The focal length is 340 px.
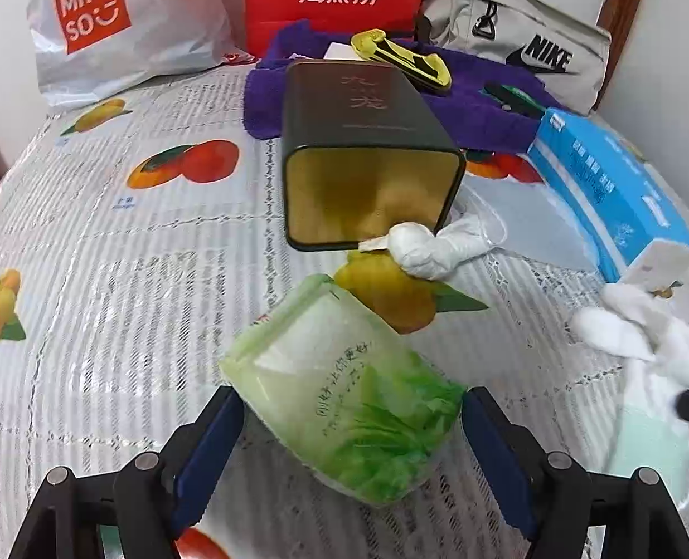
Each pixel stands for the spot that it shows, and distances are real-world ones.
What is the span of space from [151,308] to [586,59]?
25.34 inches

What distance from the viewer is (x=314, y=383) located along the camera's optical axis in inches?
3.98

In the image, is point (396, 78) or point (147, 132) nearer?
point (396, 78)

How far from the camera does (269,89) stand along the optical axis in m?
0.209

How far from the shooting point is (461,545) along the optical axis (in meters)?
0.093

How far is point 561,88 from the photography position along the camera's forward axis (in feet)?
1.296

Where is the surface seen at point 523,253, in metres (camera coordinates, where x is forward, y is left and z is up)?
(0.190, -0.110, 0.018)

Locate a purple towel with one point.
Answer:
(470,103)

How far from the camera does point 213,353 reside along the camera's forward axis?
0.133 metres

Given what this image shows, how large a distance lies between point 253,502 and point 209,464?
3.6cm

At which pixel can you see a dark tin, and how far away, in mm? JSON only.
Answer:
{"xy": [364, 159], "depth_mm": 134}

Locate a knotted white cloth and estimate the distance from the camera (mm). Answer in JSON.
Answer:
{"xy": [430, 248], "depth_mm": 155}

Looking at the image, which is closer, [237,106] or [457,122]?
[457,122]

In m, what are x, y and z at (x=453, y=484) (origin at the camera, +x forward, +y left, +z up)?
(0.109, -0.041, -0.078)

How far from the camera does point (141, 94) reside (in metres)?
0.291

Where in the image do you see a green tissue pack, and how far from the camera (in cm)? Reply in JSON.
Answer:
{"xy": [344, 392], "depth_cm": 10.0}

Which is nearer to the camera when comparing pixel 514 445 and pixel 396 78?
pixel 514 445

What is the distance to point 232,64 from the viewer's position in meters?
0.344

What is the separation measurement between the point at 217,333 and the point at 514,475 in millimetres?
123

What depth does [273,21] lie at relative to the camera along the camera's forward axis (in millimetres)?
336

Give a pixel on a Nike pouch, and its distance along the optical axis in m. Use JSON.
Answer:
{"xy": [519, 47], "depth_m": 0.354}

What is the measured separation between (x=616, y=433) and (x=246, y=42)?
530 mm

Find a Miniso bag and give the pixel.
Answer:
(97,8)
